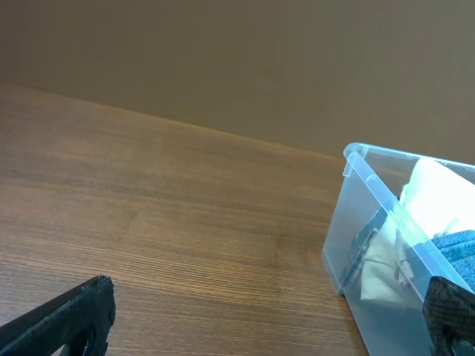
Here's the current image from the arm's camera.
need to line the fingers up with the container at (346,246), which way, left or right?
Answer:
Looks like right.
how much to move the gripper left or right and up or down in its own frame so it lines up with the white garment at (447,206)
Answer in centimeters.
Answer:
It's 15.1 cm right and 7.0 cm down in the gripper's frame.
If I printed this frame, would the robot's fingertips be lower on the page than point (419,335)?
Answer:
No.
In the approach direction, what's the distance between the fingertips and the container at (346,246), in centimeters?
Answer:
Around 19.0 cm forward.
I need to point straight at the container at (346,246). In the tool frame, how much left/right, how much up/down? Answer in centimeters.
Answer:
The alignment correction needed for the container at (346,246) in the tool frame is 7.5 cm right and 13.2 cm down.
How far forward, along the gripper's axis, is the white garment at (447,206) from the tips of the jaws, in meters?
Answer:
The white garment at (447,206) is 0.166 m ahead.
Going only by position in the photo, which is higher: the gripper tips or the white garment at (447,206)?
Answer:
The white garment at (447,206) is higher in the photo.
